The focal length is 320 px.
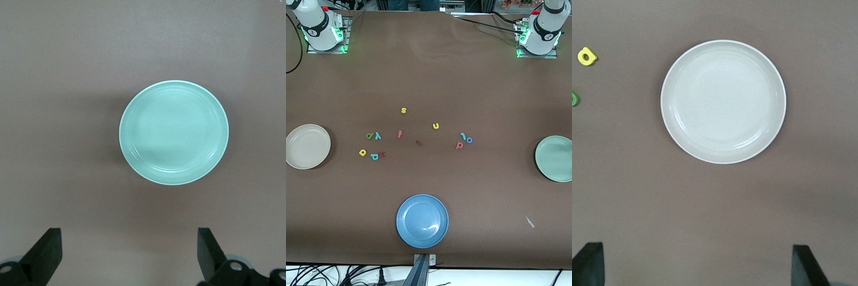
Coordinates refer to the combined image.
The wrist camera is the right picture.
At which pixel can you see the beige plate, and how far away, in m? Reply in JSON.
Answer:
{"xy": [724, 101], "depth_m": 0.523}

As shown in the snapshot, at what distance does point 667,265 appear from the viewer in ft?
2.06

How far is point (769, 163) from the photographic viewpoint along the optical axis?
55.6 centimetres

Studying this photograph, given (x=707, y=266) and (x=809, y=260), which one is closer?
(x=809, y=260)

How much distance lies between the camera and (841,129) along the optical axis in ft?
1.74

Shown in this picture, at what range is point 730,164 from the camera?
0.54m

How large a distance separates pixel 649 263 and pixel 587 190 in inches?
7.31

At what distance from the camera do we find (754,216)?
58.8cm

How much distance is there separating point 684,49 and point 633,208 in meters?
0.30

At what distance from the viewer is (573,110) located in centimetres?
54.5

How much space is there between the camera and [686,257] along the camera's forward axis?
62.1cm

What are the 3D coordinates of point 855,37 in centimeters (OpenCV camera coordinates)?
(21.8, -16.4, 48.7)

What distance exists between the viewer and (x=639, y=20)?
0.50 metres

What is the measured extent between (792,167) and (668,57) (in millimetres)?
279

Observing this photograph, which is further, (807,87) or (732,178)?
(732,178)

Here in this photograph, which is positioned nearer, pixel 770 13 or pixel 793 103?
pixel 770 13

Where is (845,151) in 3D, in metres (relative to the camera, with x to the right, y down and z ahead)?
(0.224, 0.015, 0.542)

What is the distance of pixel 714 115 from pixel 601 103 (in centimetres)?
19.2
